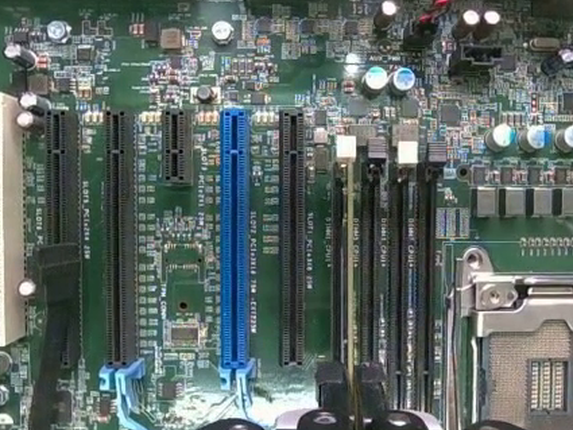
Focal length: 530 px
the CPU socket at x=546, y=376 camera distance - 19cm
the CPU socket at x=546, y=376 to the ram at x=351, y=275 dist - 9cm
nearest pick (the ram at x=351, y=275, the surface at x=335, y=390) - the surface at x=335, y=390
direct distance the surface at x=569, y=96–the surface at x=401, y=406 - 13cm
